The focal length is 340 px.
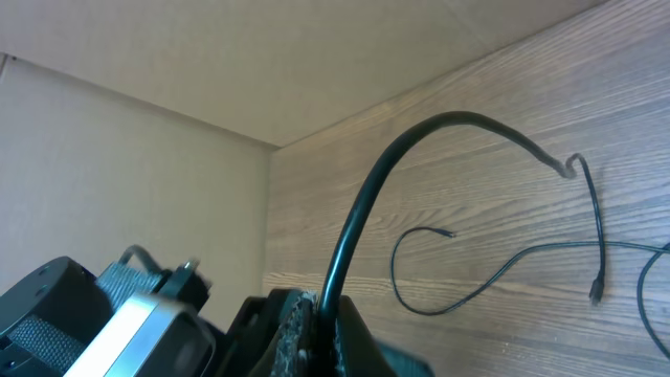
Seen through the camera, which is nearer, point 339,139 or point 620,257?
point 620,257

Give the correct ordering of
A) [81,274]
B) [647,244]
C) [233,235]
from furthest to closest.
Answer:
[233,235] > [647,244] > [81,274]

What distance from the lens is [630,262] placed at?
0.392 metres

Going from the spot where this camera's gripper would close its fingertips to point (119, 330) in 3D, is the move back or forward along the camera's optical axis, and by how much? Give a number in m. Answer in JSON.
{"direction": "forward", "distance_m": 0.023}

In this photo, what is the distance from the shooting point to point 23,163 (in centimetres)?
72.7

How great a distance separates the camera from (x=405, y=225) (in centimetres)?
65.0

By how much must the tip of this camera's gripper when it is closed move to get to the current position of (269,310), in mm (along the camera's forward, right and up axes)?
(87, -33, -31)

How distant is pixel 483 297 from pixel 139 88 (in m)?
0.806

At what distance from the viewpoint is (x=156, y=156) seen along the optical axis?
0.898 meters

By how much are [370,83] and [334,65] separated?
91mm

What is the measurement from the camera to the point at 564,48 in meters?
0.487

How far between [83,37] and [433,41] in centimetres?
60.9

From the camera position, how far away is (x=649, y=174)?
0.393 meters

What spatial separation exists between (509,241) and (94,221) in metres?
0.867

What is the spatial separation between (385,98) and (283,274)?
21.33 inches

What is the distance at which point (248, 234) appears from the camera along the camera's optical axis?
1.031 metres

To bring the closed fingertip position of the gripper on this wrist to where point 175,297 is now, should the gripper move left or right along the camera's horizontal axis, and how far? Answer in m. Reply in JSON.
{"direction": "left", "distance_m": 0.062}

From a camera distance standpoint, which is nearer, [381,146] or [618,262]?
[618,262]

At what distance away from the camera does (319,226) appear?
0.855 metres

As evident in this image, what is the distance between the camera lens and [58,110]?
78.0cm

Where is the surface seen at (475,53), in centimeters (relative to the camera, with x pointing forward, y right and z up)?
(58.1, 24.7, 22.9)

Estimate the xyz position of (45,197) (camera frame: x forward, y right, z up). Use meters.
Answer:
(0.739, -0.630, -0.023)

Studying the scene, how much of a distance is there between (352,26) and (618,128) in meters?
0.391

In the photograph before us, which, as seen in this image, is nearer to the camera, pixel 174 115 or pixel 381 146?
pixel 381 146

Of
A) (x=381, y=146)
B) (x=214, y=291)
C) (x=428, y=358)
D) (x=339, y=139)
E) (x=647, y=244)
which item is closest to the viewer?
(x=647, y=244)

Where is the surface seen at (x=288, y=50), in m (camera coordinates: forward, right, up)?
(0.603, -0.078, 0.242)

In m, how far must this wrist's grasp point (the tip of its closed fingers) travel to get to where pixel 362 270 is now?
0.639
